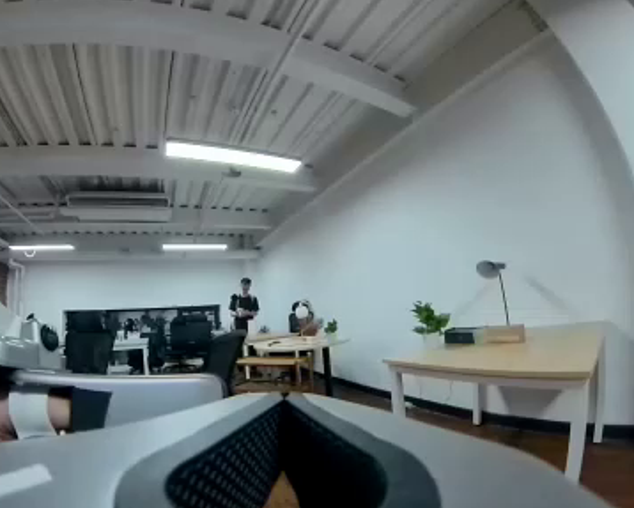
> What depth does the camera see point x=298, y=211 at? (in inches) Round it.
Maybe 158 in.
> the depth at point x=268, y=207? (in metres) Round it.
Estimated at 4.75 m.
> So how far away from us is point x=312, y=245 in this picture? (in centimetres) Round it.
Its depth is about 391 cm.
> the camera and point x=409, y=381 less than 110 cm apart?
No.
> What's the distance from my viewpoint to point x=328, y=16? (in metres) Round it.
Roughly 1.48 m from the viewpoint.
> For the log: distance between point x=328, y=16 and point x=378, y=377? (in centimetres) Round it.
Roughly 325 cm in a straight line.
